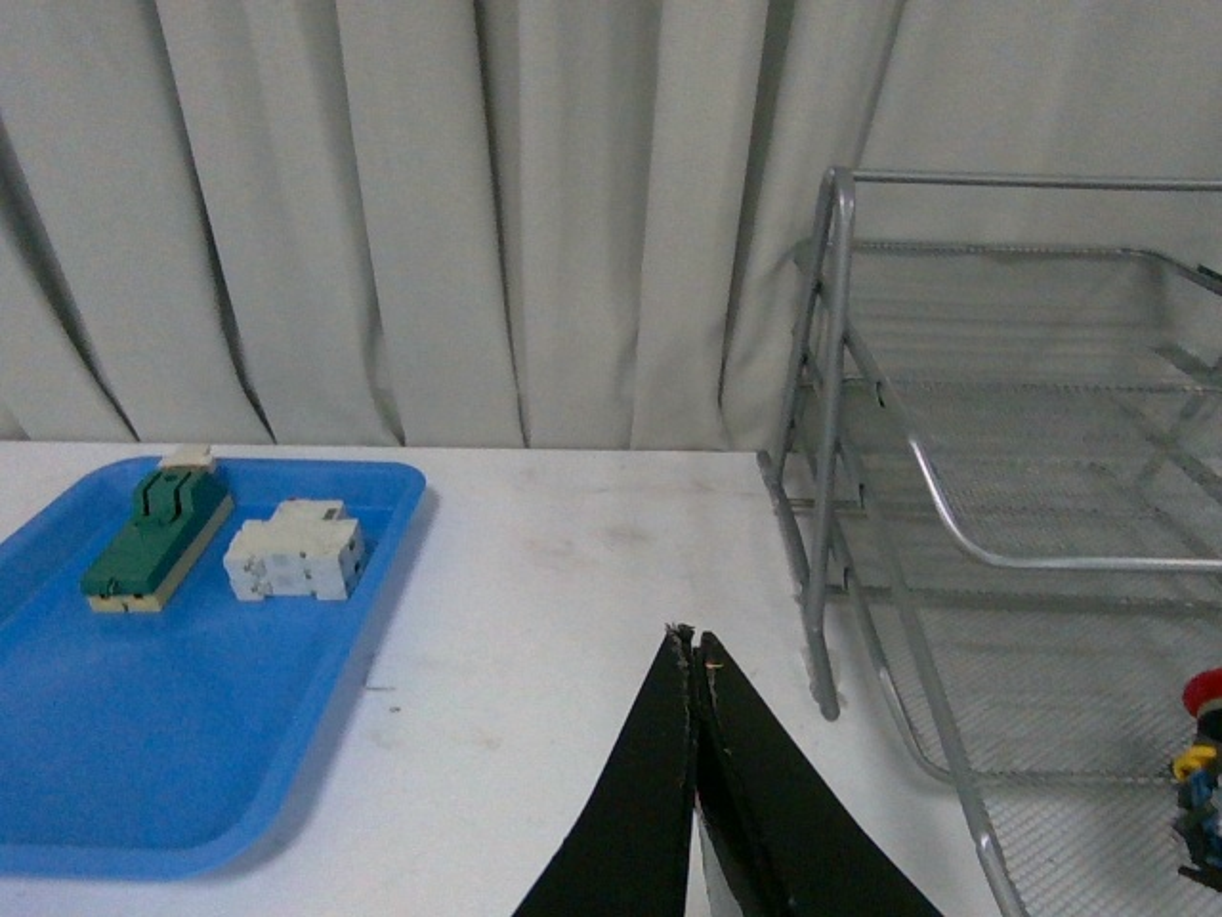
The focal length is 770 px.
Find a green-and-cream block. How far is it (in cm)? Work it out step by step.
Position in the image: (159, 537)
Endpoints: (107, 610), (211, 461)
Apparent size = sqrt((211 - 107)^2 + (610 - 461)^2) = 182 px
Real size: about 12.8 cm
Distance = focal length * real size / apparent size = 770 * 12.8 / 182 = 54.2 cm
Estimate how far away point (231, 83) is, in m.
0.51
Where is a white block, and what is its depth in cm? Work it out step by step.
Position in the image: (293, 551)
Endpoints: (228, 550), (363, 550)
Apparent size = 363 - 228 = 135 px
Real size: about 8.7 cm
Distance = focal length * real size / apparent size = 770 * 8.7 / 135 = 49.6 cm
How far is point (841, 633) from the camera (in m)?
0.49
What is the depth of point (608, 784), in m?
0.07
